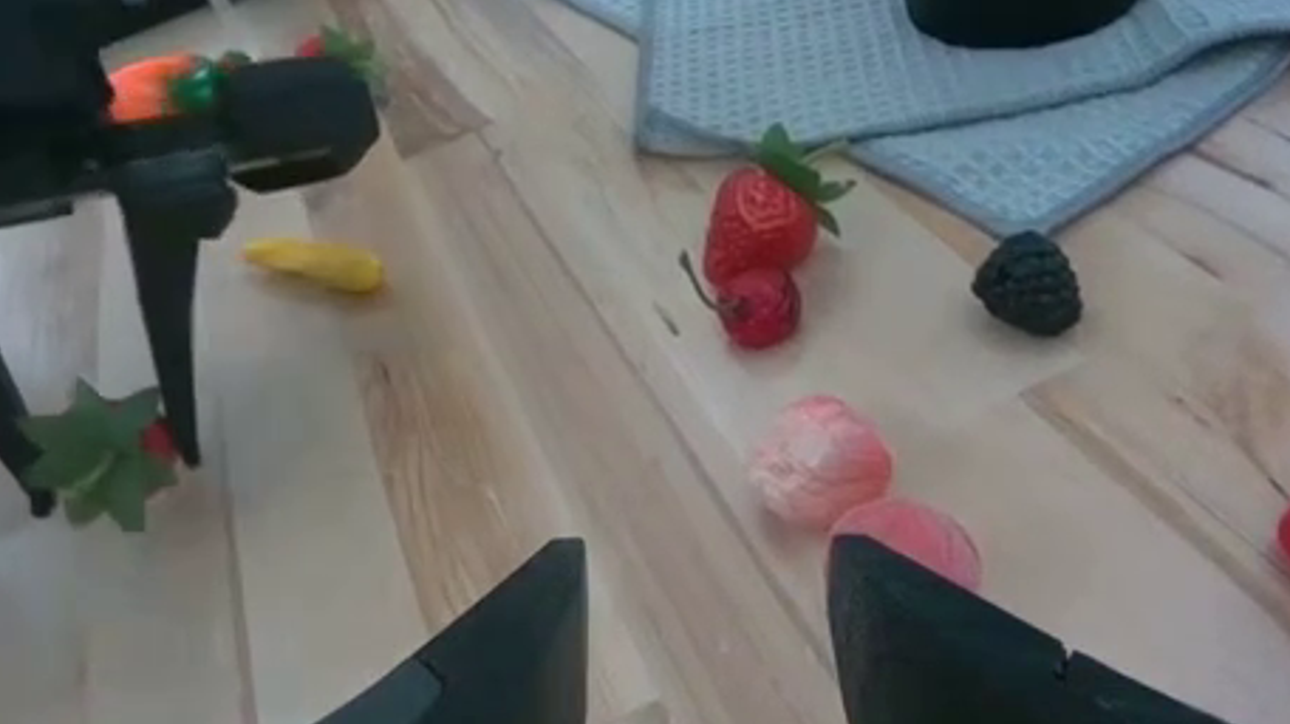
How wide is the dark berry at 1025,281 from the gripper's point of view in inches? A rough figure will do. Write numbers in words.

one inch

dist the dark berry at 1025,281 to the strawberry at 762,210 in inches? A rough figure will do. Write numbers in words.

three inches

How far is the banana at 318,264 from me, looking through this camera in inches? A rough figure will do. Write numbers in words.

thirteen inches

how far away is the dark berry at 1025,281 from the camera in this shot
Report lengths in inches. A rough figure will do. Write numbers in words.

nine inches

